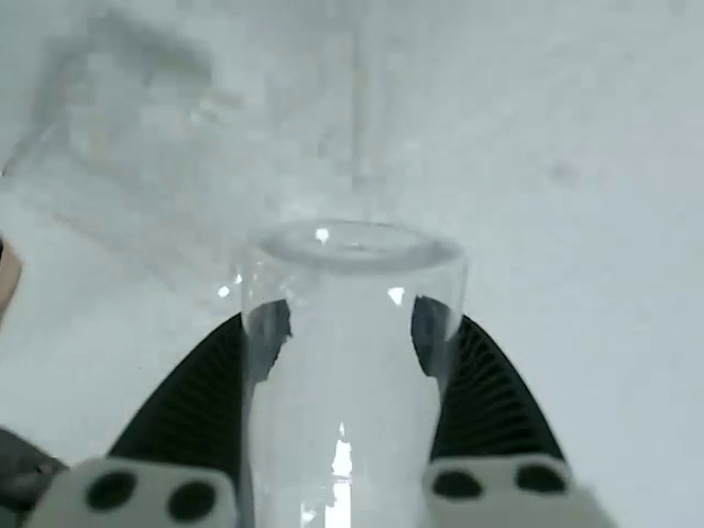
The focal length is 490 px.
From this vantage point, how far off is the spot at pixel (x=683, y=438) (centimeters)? 25.7 centimeters
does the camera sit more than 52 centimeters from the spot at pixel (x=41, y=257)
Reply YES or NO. NO
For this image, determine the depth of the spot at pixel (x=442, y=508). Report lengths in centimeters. 7.2 centimeters
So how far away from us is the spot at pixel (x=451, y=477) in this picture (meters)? 0.078 meters
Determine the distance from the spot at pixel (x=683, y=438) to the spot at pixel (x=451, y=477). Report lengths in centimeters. 24.2 centimeters
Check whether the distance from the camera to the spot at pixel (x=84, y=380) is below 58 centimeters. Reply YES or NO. YES
